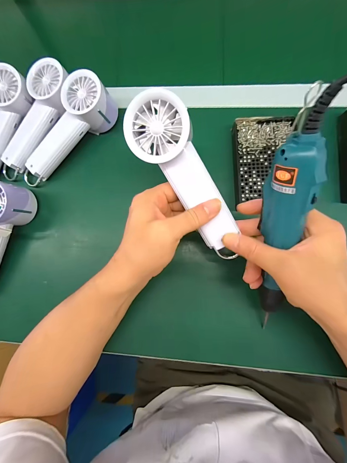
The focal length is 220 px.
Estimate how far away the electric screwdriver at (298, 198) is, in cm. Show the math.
Opposite edges: (340, 86), (261, 304)
Physical span across the line of sight ≈ 23.1 cm
Apparent span = √((340 − 261)² + (304 − 86)²) = 232 px
Depth = focal length × physical span / apparent span = 220 × 23.1 / 232 = 21.9 cm
